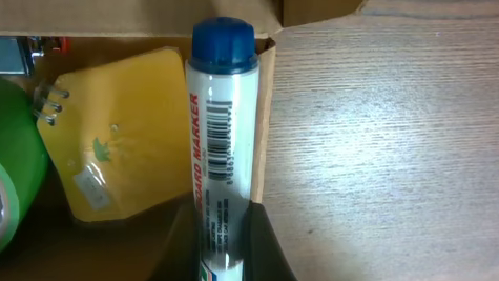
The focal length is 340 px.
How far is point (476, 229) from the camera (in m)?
0.273
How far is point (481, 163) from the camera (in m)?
0.245
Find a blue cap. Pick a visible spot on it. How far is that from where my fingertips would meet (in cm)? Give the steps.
Where the fingertips would meet: at (223, 219), depth ≈ 9.5 cm
Blue cap: at (223, 38), depth ≈ 7.3 cm
Ahead = object depth − fingertip depth = 7.3 − 9.5 = -2.2 cm
Right of the fingertips ≈ 0.0 cm
Down from the fingertips ≈ -4.7 cm
Distance = √(ahead² + right² + down²) = √((-2.2)² + 0.0² + (-4.7)²) = 5.2 cm
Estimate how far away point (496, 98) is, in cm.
22.3
